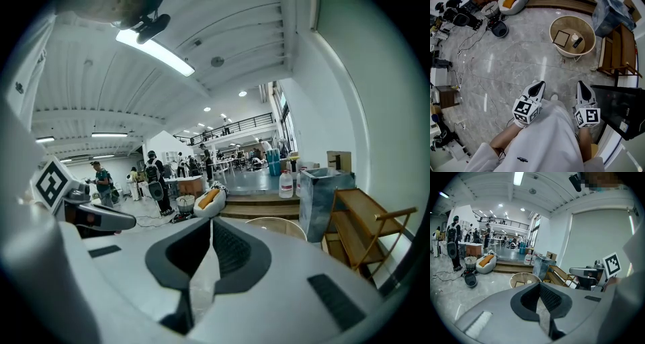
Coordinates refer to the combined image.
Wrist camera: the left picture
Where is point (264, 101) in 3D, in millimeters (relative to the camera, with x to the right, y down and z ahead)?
(3708, -4793, 6327)

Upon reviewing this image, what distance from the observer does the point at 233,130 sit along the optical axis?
7.414 meters

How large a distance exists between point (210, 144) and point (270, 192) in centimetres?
648.1

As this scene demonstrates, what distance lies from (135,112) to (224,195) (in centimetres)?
318.9

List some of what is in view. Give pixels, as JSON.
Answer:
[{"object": "wooden rack", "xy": [363, 222]}]

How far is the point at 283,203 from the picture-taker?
5.251 feet

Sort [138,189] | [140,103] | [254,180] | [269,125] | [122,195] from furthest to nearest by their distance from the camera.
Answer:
[269,125] > [122,195] > [138,189] > [254,180] > [140,103]

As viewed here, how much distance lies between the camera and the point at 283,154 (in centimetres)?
468.7

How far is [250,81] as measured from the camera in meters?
1.742

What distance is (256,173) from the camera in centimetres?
412.2

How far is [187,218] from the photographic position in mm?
1768

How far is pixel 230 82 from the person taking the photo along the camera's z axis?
1921 mm

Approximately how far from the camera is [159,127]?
335.2 cm

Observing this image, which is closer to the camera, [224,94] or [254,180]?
[224,94]

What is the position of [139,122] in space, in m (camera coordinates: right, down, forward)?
(-2.258, -1.335, 2.494)

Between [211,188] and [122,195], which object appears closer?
[211,188]

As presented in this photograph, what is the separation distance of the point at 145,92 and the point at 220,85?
1.710 metres

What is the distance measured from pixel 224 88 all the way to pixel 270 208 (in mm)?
2753
